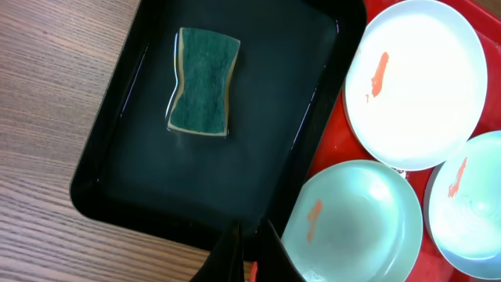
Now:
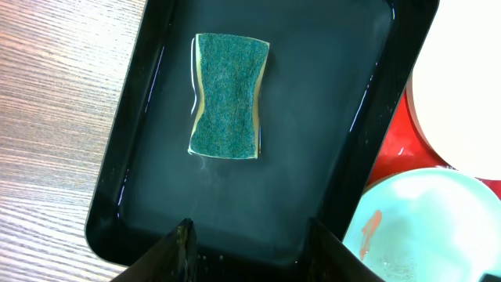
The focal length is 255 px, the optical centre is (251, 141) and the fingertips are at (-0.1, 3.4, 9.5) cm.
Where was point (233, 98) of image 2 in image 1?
[208, 83]
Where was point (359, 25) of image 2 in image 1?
[312, 35]
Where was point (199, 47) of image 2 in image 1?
[182, 39]
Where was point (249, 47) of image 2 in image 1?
[224, 42]
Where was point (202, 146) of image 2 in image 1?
[180, 121]
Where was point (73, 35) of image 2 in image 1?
[68, 19]
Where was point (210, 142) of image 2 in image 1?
[187, 118]
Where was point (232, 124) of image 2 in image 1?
[207, 105]
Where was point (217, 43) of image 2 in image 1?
[198, 36]
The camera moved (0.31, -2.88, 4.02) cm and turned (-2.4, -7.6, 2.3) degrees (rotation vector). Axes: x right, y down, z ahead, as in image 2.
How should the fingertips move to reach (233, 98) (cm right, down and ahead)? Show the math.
In image 1: (208, 83)
Lens distortion: small
Without the rotation = (208, 83) rotated by (2.4, 7.6, -2.3) degrees = (239, 74)
Shift in y = 74 - 98 = -24 px
Pixels from centre = 74 - 141 = -67 px
Depth = (focal length * move down - pixels from centre * move ahead) / shift = (255 * (-2.88) - (-67) * 4.02) / (-24) = (-734.4 - (-269.34)) / (-24) = -465.06 / (-24) = 19.4 cm
Right of the camera = (x - centre x) * depth / focal length = (233 - 251) * 19.4 / 255 = -1.4 cm
Down from the camera = (y - centre y) * depth / focal length = (98 - 141) * 19.4 / 255 = -3.3 cm
Offset = (right, down, depth) - fingertips = (-1.4, -3.3, 19.4) - (-0.1, 3.4, 9.5) = (-1.3, -6.7, 9.9) cm
Would the fingertips close on that exact spot? no
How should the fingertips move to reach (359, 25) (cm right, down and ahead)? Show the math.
In image 1: (312, 35)
Lens distortion: small, but the parallax is too slight for a reliable depth
Estimated depth ~ 21.1 cm
Right of the camera ~ 9.1 cm
Down from the camera ~ -9.7 cm
Offset = (right, down, depth) - fingertips = (9.1, -9.7, 21.1) - (-0.1, 3.4, 9.5) = (9.2, -13.1, 11.6) cm
Would the fingertips close on that exact spot? no
